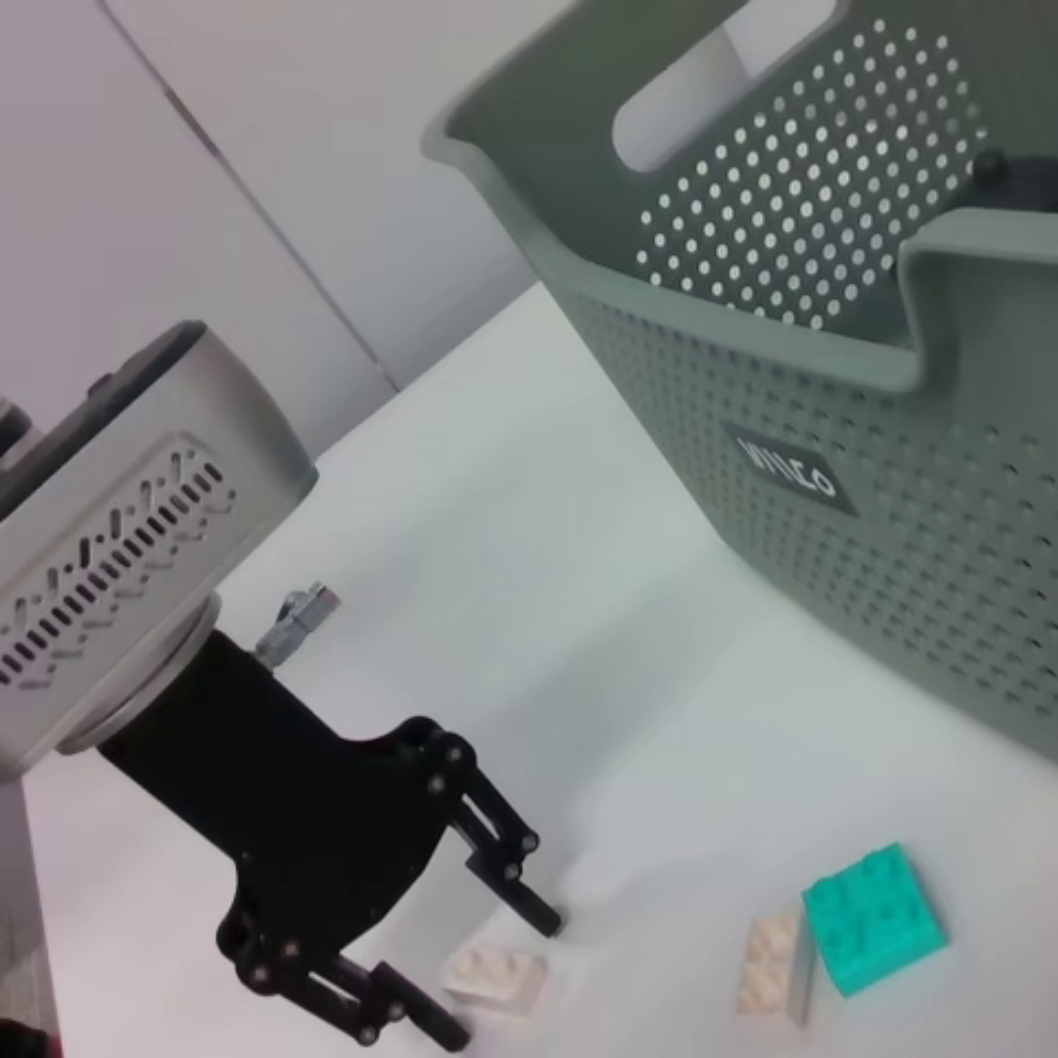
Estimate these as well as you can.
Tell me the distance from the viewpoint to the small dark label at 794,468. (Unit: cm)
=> Around 35.5 cm.
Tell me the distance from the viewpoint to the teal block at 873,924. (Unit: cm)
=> Around 35.9 cm.
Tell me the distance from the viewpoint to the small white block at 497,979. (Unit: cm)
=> Around 42.6 cm.
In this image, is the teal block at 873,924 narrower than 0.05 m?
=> Yes.
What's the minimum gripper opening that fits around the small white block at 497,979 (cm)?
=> Around 1.8 cm.
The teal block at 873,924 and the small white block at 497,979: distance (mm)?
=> Around 134 mm.
